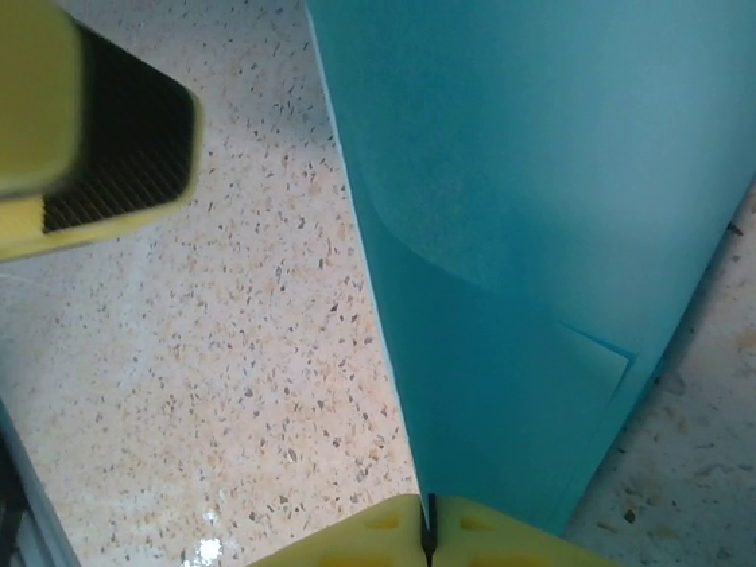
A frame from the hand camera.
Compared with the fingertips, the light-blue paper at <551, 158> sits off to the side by 2.5cm to the right.
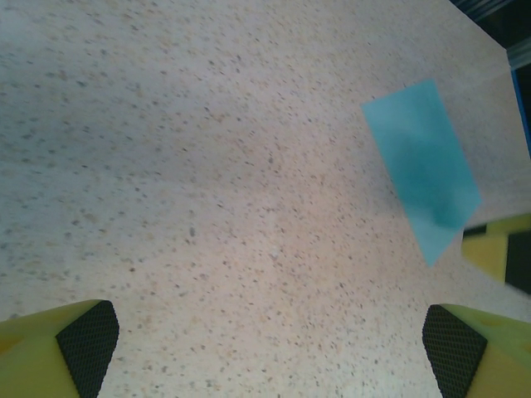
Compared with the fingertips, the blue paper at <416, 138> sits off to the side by 17.4cm to the right.
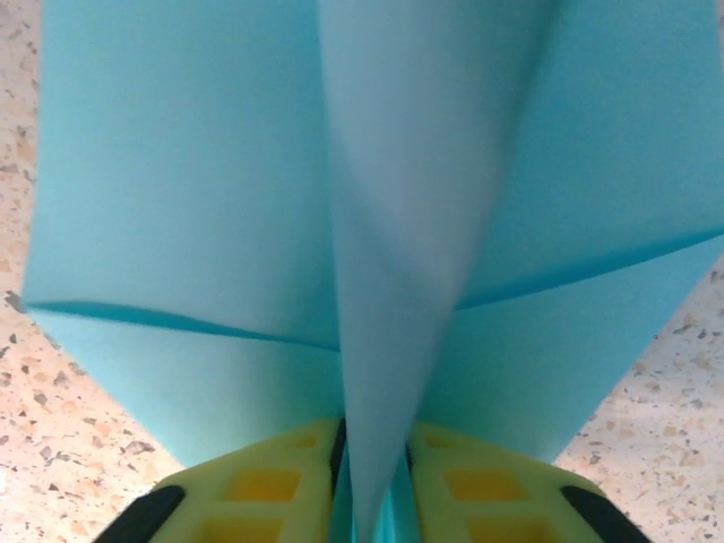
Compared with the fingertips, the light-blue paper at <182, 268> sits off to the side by 3.4cm to the left.
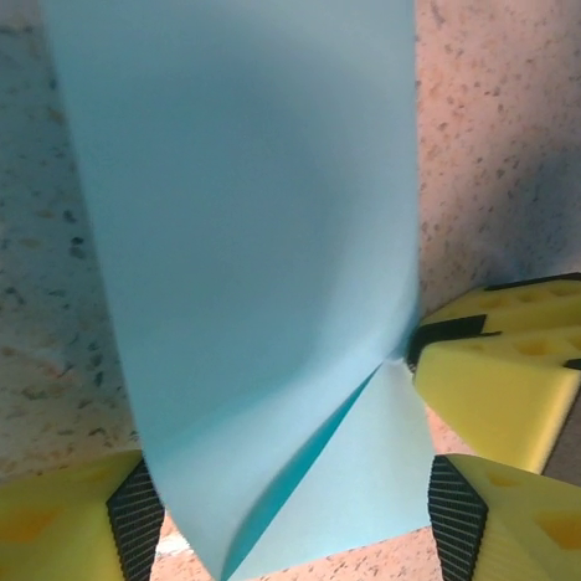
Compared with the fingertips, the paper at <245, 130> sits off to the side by 1.1cm to the left.
